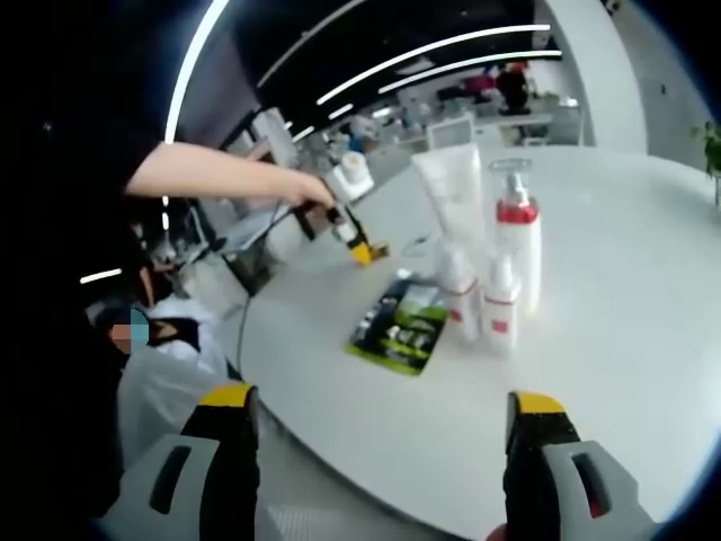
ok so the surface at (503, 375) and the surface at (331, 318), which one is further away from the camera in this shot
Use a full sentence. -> Of the pair the surface at (503, 375) and the surface at (331, 318), the one farther out is the surface at (331, 318).
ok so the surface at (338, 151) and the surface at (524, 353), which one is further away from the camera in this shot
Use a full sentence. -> Of the pair the surface at (338, 151) and the surface at (524, 353), the one farther out is the surface at (338, 151).
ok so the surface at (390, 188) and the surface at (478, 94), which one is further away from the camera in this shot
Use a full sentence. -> Of the pair the surface at (390, 188) and the surface at (478, 94), the one farther out is the surface at (478, 94).
